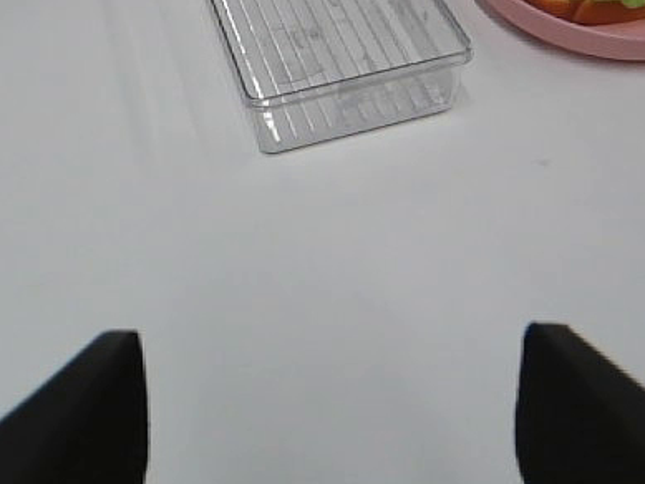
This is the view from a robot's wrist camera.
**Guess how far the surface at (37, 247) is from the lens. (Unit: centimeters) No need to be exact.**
roughly 44 cm

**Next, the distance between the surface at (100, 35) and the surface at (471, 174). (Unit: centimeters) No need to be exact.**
roughly 26 cm

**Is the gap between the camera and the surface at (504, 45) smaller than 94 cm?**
yes

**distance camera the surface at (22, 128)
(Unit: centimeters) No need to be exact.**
roughly 49 cm

